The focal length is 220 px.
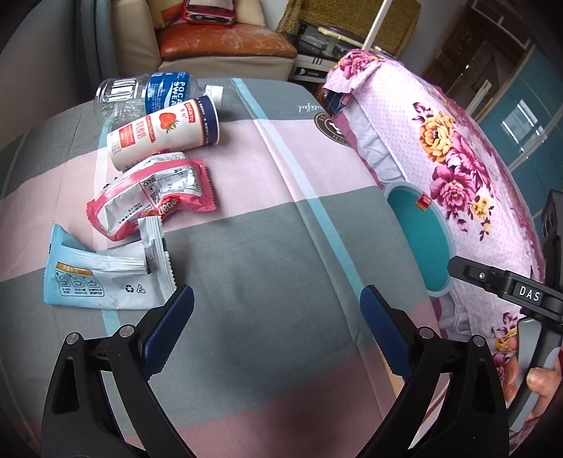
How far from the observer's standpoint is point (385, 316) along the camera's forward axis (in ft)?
0.269

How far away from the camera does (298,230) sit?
19.9 centimetres

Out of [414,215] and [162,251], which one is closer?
[162,251]

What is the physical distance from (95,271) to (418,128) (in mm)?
639

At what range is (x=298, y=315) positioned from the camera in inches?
6.45

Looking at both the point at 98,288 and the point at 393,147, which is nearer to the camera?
the point at 98,288

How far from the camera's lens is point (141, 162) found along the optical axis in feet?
0.529

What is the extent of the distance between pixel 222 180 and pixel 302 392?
0.203 m

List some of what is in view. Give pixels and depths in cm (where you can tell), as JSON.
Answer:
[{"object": "strawberry drink bottle", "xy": [165, 132], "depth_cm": 16.5}, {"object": "clear blue-label bottle", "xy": [148, 95]}, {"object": "pink wrapper", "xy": [155, 194], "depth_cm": 15.7}, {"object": "checked cloth-covered table", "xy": [282, 247], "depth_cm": 18.8}, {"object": "light-blue wrapper", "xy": [102, 275], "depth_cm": 10.7}]

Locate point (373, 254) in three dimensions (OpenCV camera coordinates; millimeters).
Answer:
(103, 27, 210)

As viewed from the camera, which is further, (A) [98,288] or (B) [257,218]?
(B) [257,218]

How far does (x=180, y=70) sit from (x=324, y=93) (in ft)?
1.948

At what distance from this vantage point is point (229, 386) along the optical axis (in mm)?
125

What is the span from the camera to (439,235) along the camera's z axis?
1.274 ft

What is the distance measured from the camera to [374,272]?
0.660ft

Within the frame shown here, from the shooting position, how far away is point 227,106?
260mm

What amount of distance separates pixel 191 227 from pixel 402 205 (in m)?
0.438

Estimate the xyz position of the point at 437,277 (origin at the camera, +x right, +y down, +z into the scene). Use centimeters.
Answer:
(34.6, 10.3, 35.9)
